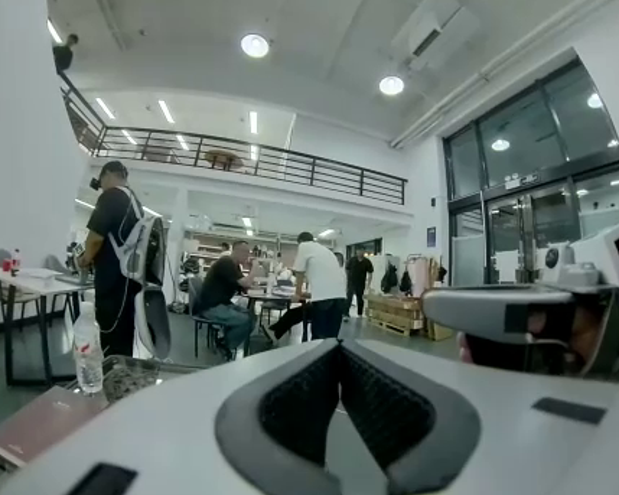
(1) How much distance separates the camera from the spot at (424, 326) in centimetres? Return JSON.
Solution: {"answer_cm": 324}
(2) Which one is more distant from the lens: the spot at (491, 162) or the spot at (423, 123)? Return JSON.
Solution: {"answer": "spot at (423, 123)"}
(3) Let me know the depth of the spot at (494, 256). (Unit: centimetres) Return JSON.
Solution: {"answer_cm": 313}
